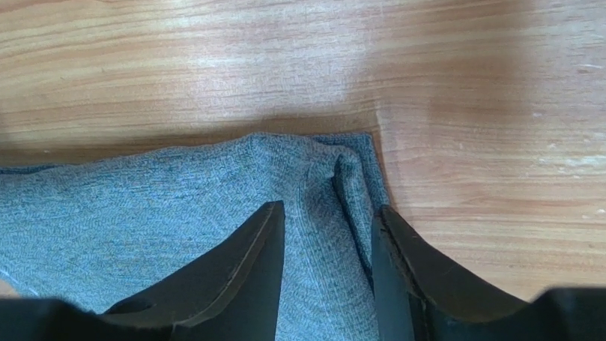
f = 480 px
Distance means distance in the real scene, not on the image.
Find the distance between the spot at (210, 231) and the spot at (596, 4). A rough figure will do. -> About 17 cm
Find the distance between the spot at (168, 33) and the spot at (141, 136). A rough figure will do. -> About 5 cm
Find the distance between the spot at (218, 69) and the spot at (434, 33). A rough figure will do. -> About 8 cm
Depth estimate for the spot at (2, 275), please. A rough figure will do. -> About 28 cm
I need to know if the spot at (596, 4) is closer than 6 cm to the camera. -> No
